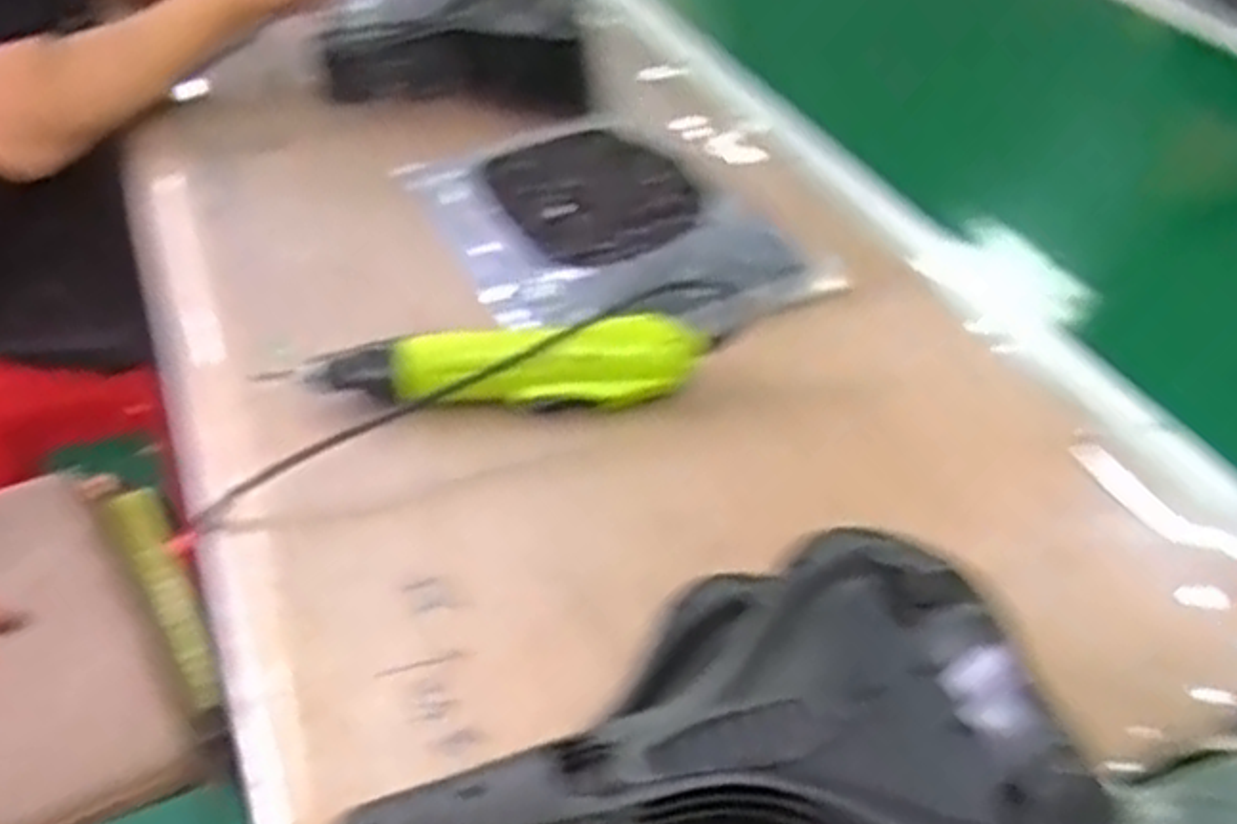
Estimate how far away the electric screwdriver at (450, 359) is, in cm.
73.4
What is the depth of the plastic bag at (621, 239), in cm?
87.2
